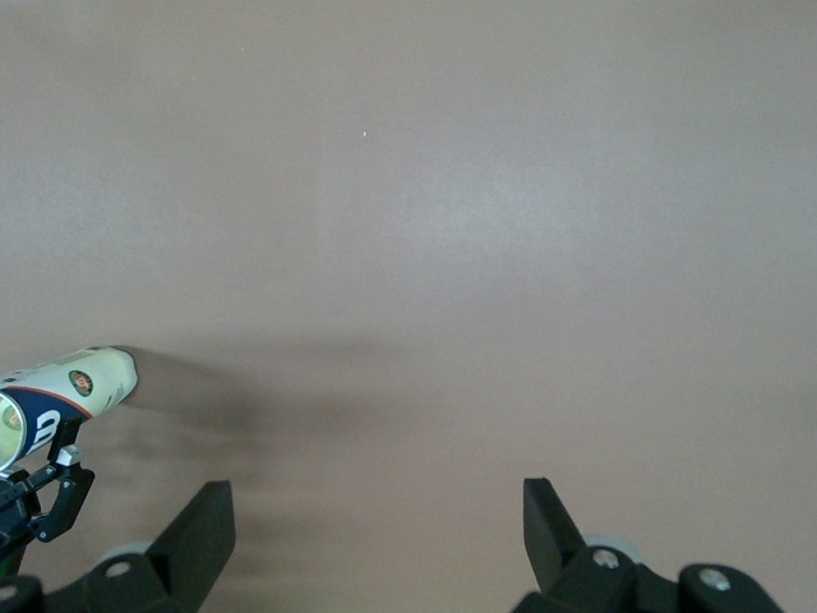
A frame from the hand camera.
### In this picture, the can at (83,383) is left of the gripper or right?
To line up with the can at (83,383), the gripper must shift left.

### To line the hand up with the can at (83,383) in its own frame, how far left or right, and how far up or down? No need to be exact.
To center the can at (83,383) on the tool axis, the gripper moves 30 centimeters left and 5 centimeters down.

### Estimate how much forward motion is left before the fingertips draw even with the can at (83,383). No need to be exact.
For the fingertips to be even with the can at (83,383), the arm must advance 30 centimeters.

